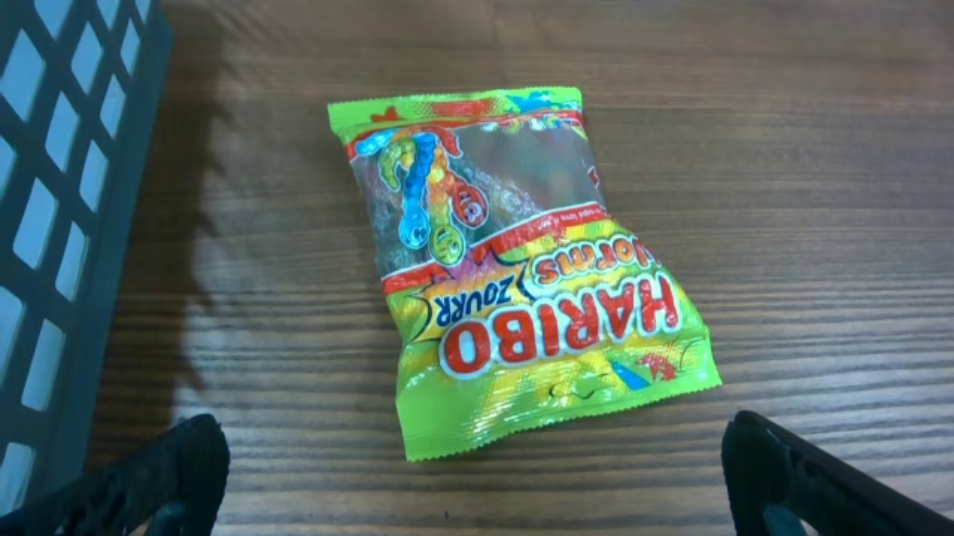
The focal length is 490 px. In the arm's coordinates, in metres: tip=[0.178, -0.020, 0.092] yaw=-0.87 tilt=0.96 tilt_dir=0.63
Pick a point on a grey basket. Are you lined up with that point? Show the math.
Grey basket: at (60, 225)
Spot straight below the gripper: (446, 484)
Offset right in the picture ≈ -0.141 m
Offset up in the picture ≈ 0.077 m
Picture right, in the arm's axes = (cos(yaw), sin(yaw)) = (cos(-0.87), sin(-0.87)) = (0.645, -0.764)
Picture up, in the arm's axes = (-sin(yaw), cos(yaw)) = (0.764, 0.645)
Move = offset right × picture right + offset up × picture up = -0.141 × (0.645, -0.764) + 0.077 × (0.764, 0.645) = (-0.032, 0.157) m
Goal = tip + move = (0.178, -0.020) + (-0.032, 0.157) = (0.146, 0.137) m
Distance to move = √((-0.032)² + 0.157²) = 0.160 m
Lined up (within 0.02 m)? 0.160 ≥ 0.02, so no
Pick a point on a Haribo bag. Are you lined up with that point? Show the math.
Haribo bag: at (515, 268)
Spot straight below the gripper: (446, 484)
Offset right in the picture ≈ 0.024 m
Offset up in the picture ≈ 0.081 m
Picture right, in the arm's axes = (cos(yaw), sin(yaw)) = (cos(-0.87), sin(-0.87)) = (0.645, -0.764)
Picture up, in the arm's axes = (-sin(yaw), cos(yaw)) = (0.764, 0.645)
Move = offset right × picture right + offset up × picture up = 0.024 × (0.645, -0.764) + 0.081 × (0.764, 0.645) = (0.077, 0.034) m
Goal = tip + move = (0.178, -0.020) + (0.077, 0.034) = (0.255, 0.014) m
Distance to move = √(0.077² + 0.034²) = 0.084 m
Lined up (within 0.02 m)? 0.084 ≥ 0.02, so no
